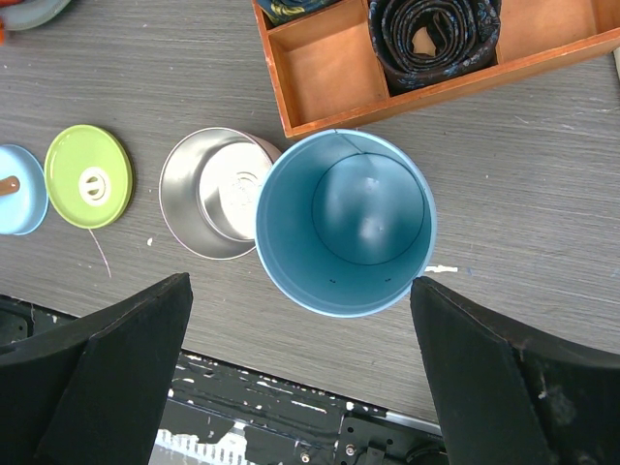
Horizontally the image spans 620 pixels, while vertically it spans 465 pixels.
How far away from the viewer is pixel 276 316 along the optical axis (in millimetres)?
399

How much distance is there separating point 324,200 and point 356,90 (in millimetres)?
105

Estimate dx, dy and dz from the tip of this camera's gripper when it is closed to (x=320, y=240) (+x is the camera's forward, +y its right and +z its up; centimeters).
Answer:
(22.0, 1.7, 1.4)

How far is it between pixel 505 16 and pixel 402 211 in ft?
0.59

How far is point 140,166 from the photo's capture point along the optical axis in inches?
16.44

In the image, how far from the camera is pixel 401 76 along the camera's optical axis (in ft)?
0.90

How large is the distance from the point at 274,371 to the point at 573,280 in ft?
0.97

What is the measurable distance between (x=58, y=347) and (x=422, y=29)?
0.35 metres

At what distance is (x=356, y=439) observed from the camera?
15.33 inches

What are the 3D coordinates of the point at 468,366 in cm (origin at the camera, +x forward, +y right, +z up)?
(9.5, 4.1, -3.3)

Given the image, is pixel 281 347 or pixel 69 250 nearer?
pixel 281 347

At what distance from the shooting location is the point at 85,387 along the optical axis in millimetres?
81

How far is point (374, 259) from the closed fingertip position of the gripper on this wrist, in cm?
22.3

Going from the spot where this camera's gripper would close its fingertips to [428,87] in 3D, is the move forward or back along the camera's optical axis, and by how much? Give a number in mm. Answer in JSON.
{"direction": "forward", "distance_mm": 140}

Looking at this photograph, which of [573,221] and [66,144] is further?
[66,144]

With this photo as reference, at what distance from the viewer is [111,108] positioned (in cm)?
41.8

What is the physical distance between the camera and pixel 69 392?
7.5cm

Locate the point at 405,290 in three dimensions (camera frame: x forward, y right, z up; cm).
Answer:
(21.0, 5.6, -2.9)

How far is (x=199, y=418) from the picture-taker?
17.22 inches

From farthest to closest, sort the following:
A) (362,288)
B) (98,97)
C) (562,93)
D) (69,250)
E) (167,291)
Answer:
1. (69,250)
2. (98,97)
3. (562,93)
4. (362,288)
5. (167,291)

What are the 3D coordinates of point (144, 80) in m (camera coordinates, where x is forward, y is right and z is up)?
(0.403, -0.171, 0.167)

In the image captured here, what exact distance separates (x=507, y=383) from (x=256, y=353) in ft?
1.18

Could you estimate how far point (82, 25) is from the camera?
1.359 feet

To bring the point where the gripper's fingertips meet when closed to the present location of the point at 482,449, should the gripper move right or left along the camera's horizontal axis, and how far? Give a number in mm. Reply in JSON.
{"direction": "right", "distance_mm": 43}

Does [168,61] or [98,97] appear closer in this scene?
[168,61]

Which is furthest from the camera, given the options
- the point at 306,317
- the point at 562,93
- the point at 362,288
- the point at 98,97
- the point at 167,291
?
the point at 98,97

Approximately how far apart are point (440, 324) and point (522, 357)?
4.4cm
